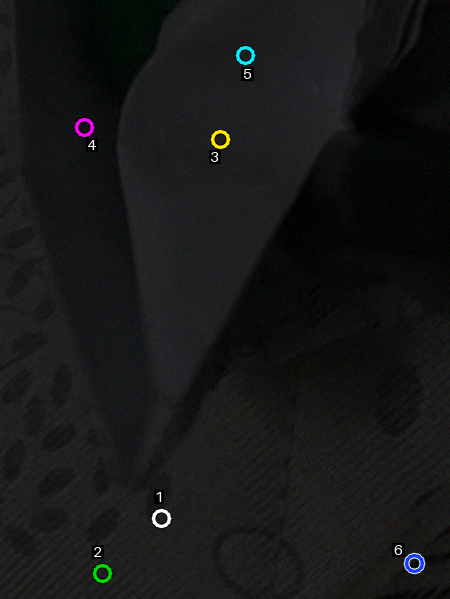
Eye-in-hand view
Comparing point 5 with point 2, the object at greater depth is point 2.
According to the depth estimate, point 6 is 0.100 m from the camera.
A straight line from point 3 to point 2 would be 0.055 m long.
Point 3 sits 0.089 m from the camera.
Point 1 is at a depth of 0.112 m.
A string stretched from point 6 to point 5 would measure 0.055 m.
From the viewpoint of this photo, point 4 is 0.107 m away.
